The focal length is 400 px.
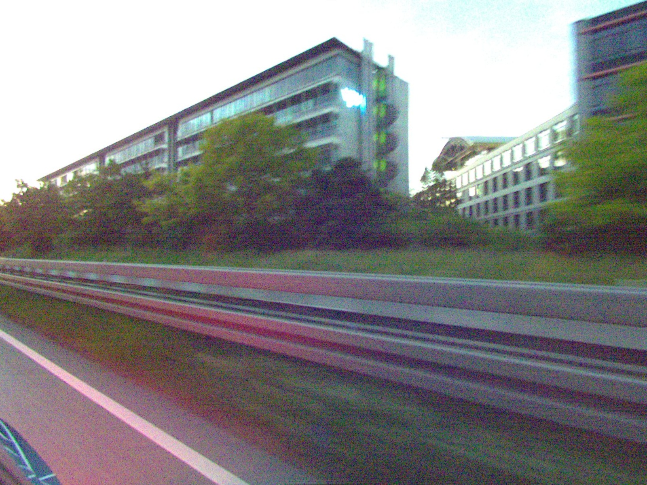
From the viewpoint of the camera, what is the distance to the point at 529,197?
55.9 m

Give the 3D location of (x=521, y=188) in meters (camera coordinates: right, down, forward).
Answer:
(28.84, -7.66, 57.93)

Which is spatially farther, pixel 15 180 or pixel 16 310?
pixel 15 180

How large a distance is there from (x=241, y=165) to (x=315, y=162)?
6.92 m

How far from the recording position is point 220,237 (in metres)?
39.8

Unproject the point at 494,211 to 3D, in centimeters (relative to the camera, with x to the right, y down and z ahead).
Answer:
(2883, -507, 6730)

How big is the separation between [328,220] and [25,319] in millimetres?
24276

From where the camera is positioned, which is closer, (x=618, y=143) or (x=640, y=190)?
(x=618, y=143)

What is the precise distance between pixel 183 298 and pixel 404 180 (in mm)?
45084

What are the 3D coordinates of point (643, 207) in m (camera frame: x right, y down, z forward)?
(11.69, -1.22, 14.39)

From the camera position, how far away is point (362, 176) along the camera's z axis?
99.1 ft

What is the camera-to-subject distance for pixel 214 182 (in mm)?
32351

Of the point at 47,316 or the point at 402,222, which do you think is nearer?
the point at 47,316

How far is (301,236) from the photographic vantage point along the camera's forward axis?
34922 millimetres

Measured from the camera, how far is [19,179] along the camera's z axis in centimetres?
6182

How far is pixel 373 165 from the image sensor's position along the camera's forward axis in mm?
48561

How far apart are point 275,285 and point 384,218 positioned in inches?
726

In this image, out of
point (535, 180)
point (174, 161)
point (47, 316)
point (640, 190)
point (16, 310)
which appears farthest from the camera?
point (174, 161)

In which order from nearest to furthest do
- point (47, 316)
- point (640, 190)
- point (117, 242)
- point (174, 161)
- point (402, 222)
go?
point (47, 316)
point (640, 190)
point (402, 222)
point (117, 242)
point (174, 161)

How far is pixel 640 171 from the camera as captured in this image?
16465 mm

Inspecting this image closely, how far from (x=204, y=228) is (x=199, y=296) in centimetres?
3333

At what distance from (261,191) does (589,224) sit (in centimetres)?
2276

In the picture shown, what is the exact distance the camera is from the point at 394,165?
159ft
